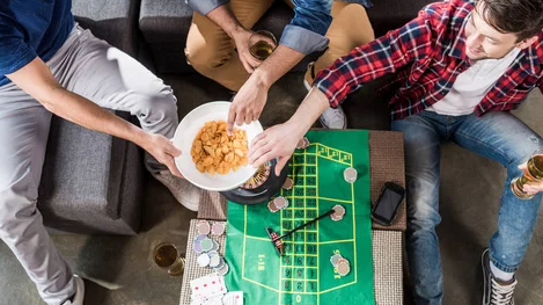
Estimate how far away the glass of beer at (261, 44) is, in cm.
202.5
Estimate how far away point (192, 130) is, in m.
1.74
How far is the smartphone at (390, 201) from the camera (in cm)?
174.9
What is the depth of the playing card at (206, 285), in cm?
167.8
